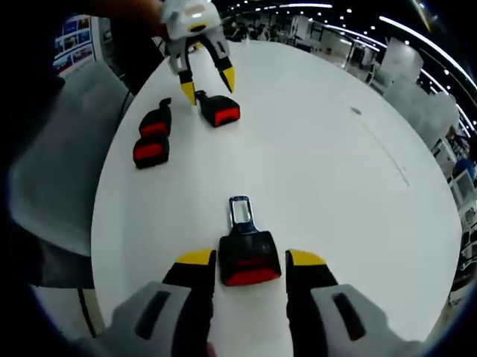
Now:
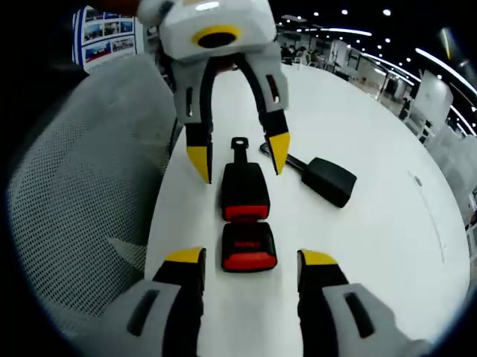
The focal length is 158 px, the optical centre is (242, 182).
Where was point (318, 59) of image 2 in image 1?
[278, 34]
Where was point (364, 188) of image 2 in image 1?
[270, 111]
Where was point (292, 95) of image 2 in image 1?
hidden
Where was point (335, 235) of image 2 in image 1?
[229, 140]
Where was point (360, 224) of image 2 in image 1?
[258, 133]
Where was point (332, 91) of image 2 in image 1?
[272, 57]
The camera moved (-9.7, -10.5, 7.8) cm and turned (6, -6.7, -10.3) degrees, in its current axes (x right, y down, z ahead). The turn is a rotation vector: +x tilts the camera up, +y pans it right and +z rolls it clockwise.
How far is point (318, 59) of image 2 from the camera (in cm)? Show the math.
Same point in image 1: (278, 34)
Lens distortion: too large to triangulate
Depth by eye ≈ 368.5 cm
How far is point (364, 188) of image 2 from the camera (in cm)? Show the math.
Same point in image 1: (270, 111)
Lens distortion: too large to triangulate
Depth by eye ≈ 21.0 cm
